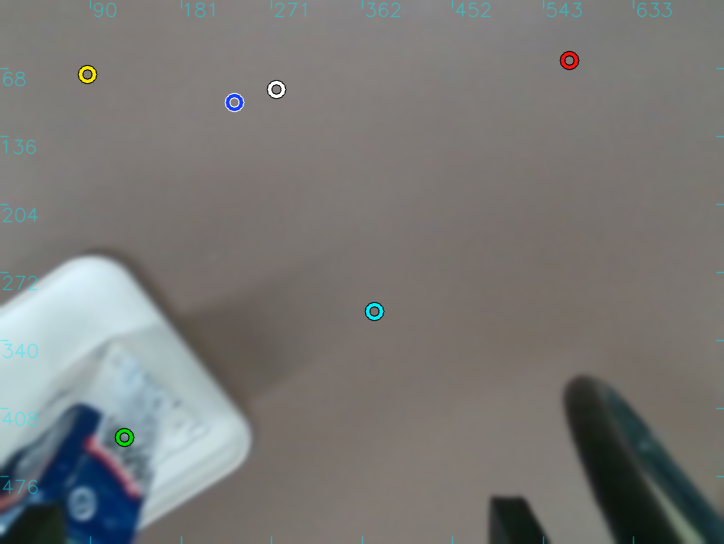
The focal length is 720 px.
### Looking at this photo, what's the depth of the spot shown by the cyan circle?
Approximately 58.4 cm.

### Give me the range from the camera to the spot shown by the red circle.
Depth: 53.8 cm.

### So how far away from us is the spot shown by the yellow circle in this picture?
Somewhere near 49.5 cm.

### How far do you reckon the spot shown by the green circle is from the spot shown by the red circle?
roughly 41.4 cm

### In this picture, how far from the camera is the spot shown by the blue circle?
Somewhere near 51.5 cm.

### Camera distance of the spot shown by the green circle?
Around 45.6 cm.

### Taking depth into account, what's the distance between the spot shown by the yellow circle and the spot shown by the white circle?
Just about 13.5 cm.

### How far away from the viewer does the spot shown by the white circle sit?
About 51.6 cm from the camera.

